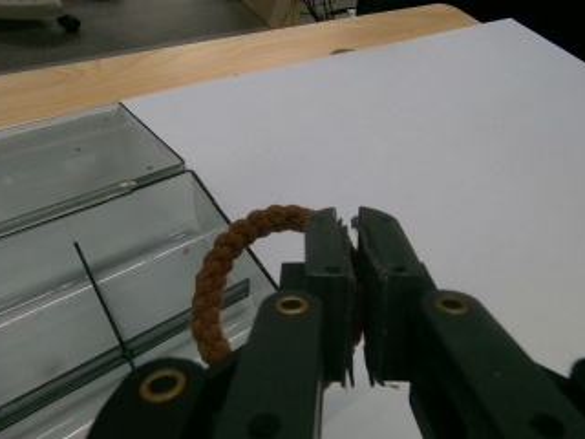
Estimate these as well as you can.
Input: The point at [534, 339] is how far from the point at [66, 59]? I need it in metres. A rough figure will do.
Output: 1.53 metres
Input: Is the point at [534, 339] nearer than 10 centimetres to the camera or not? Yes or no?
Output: no
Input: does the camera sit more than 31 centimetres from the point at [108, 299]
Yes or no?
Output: no
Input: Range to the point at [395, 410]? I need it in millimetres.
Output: 180 millimetres
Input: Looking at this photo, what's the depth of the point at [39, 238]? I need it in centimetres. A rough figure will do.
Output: 18 centimetres
